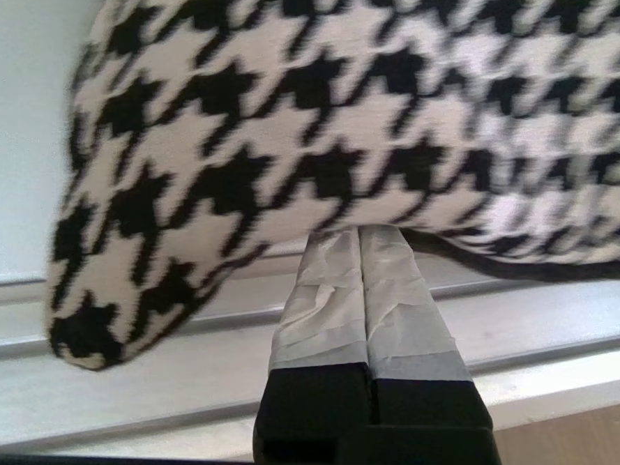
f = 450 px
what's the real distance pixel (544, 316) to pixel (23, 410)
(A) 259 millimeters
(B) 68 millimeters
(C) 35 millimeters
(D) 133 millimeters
A
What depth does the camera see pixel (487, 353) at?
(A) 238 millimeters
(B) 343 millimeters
A
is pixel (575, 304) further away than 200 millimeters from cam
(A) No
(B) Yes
B
